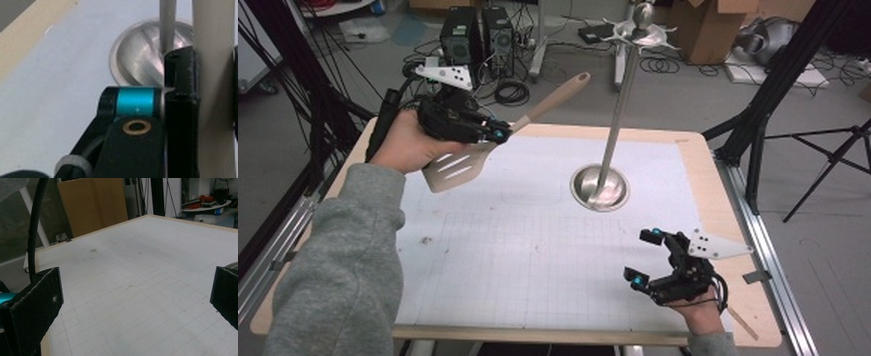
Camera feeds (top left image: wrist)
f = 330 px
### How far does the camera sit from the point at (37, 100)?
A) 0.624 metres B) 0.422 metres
B) 0.422 metres

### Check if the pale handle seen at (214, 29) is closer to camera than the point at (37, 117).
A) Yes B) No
A) Yes

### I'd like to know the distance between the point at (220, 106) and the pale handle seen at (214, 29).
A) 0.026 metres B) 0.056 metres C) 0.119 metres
A) 0.026 metres

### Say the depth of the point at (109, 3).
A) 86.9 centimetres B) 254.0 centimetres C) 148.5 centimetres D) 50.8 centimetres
D) 50.8 centimetres

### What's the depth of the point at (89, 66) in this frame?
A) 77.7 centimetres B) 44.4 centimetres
B) 44.4 centimetres

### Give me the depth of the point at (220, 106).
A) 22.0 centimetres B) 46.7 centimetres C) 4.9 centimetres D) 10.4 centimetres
D) 10.4 centimetres

